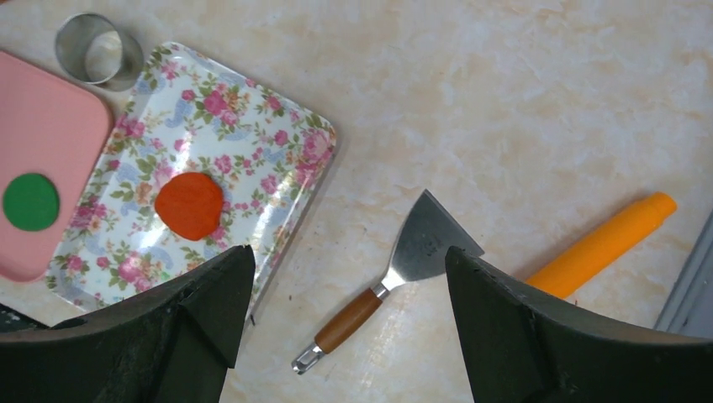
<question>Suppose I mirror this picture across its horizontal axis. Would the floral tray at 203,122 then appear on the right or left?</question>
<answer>Left.</answer>
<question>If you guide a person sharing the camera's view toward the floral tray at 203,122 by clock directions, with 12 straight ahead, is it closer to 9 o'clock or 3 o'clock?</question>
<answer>9 o'clock.</answer>
